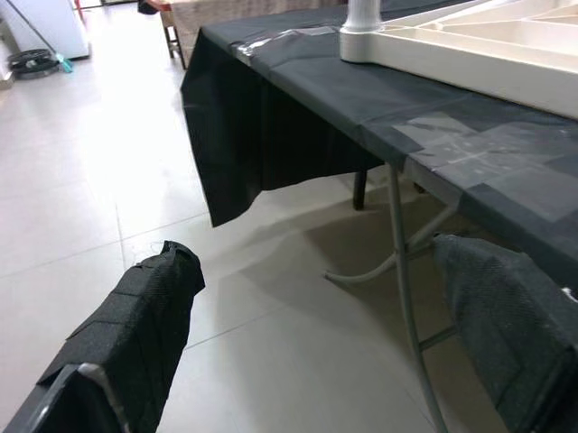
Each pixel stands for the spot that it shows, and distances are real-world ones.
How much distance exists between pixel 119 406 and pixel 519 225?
0.751 ft

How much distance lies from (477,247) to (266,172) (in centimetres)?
99.1

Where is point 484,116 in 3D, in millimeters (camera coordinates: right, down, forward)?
(172, -91, 333)

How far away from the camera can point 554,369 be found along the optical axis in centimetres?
6.1

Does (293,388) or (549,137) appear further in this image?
(293,388)

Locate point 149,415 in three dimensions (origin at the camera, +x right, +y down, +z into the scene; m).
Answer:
(-0.029, 0.040, 0.074)

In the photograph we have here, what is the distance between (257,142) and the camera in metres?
0.990

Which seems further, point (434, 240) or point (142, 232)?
point (142, 232)

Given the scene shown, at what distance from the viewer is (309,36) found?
60.6cm

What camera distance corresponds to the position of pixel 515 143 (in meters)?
0.291

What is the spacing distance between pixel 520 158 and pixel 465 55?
14.5 centimetres

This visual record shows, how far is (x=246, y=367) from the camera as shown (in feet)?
2.949

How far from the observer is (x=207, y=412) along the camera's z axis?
0.821m

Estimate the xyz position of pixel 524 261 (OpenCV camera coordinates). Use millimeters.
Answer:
(48, 9, 77)

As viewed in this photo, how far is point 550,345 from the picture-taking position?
6.2cm

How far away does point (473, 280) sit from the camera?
0.085 metres

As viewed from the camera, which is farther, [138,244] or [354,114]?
[138,244]

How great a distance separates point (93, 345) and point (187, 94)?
0.857m

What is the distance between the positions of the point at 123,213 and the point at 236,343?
0.800 m

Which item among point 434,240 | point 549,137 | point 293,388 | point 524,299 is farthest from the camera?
point 293,388

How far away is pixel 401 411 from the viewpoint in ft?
2.624

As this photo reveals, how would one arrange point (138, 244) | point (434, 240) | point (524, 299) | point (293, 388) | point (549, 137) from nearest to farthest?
point (524, 299) → point (434, 240) → point (549, 137) → point (293, 388) → point (138, 244)

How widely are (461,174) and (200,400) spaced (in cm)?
81.1
